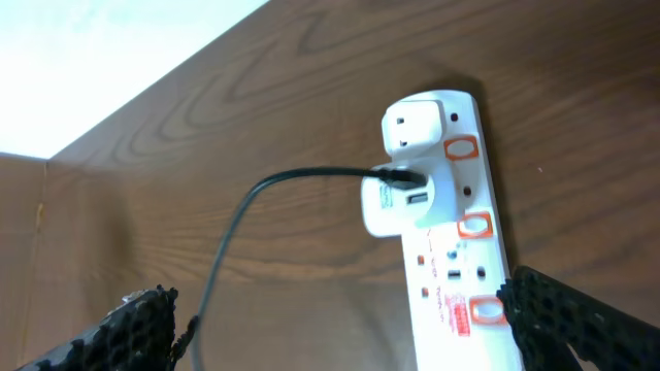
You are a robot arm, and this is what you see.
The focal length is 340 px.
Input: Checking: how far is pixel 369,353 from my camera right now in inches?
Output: 11.1 inches
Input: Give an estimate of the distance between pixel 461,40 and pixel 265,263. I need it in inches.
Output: 11.4 inches
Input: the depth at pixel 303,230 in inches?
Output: 13.6 inches
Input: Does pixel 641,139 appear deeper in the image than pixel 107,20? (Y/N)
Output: N
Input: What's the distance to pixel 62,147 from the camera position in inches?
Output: 36.0 inches
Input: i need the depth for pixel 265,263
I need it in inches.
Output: 14.7 inches
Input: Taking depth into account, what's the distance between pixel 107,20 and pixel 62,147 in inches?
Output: 25.5 inches
